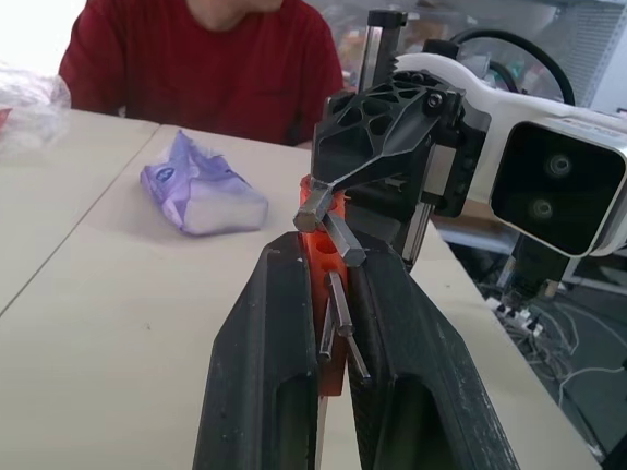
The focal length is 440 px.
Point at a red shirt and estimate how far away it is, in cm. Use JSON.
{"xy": [203, 45], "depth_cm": 78.3}
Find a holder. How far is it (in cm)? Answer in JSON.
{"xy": [314, 274], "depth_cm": 7.8}
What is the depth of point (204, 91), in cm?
80.3
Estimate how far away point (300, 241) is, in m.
0.083
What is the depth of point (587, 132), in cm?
14.2
